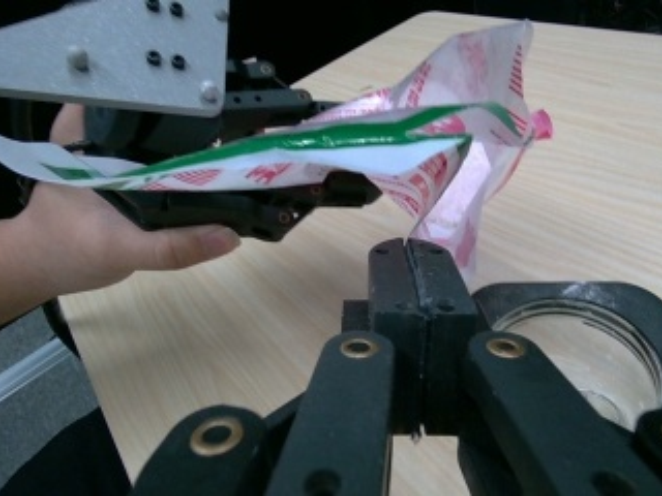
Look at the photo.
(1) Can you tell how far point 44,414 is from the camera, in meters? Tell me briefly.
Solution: Looks like 1.19 m.
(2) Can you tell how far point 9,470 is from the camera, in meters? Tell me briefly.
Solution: Looks like 1.11 m.
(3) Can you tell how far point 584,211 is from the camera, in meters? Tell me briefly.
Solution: Looks like 0.30 m.
